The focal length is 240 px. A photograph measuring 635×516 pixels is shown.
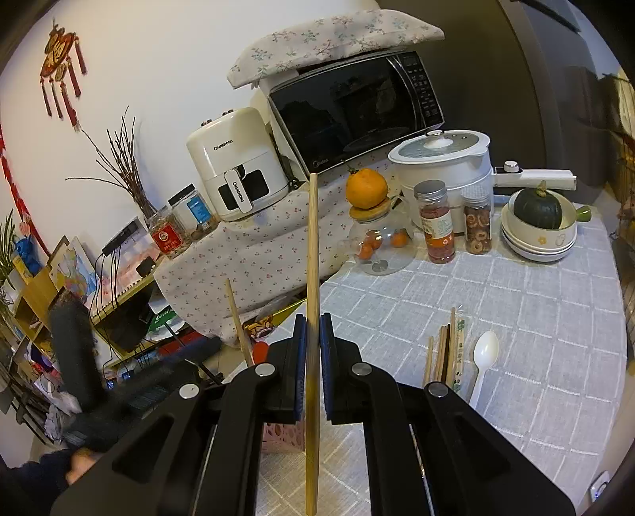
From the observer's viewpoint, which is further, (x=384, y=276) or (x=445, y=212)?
(x=384, y=276)

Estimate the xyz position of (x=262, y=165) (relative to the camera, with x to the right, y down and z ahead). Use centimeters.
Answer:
(-13.7, -26.3, 61.4)

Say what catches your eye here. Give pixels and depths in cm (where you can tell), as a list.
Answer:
- white spoon (486,357): 24.5 cm
- bench (536,318)

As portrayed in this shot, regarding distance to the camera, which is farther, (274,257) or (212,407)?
(274,257)

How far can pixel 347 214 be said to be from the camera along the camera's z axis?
698 millimetres

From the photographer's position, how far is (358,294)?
1.504ft

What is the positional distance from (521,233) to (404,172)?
0.26 meters

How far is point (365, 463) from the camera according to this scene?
0.21 meters

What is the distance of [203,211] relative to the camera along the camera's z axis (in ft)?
2.15

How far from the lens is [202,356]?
0.591 feet

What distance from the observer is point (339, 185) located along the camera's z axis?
2.110 ft

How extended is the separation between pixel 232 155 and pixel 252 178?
3.34 inches

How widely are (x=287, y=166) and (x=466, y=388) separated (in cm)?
68.8

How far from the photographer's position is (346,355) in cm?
9.2

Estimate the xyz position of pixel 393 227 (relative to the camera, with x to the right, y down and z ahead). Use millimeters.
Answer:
(156, -68, 456)

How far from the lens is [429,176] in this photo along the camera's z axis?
389 millimetres

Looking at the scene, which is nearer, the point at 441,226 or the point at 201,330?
the point at 441,226

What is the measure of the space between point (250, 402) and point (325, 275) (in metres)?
0.67
